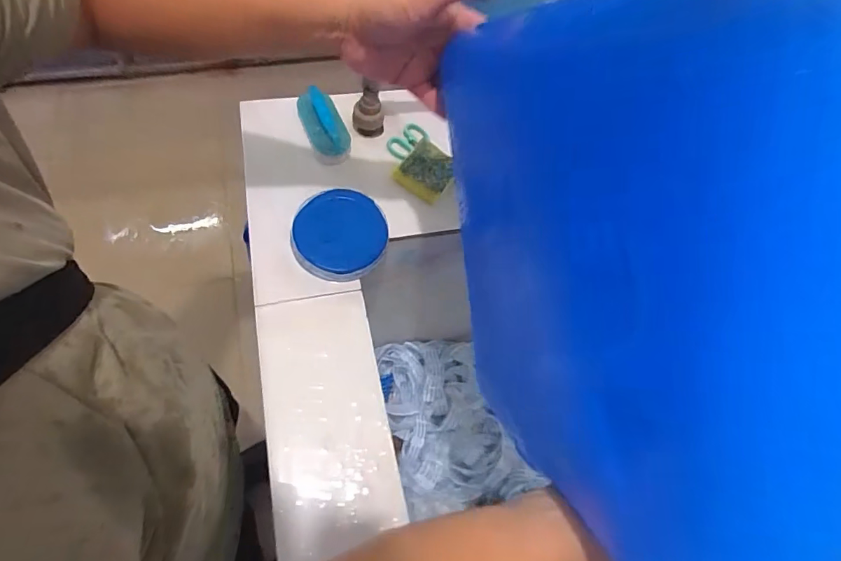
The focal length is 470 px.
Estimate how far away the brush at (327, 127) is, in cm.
67.1
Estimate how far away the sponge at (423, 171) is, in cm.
64.9
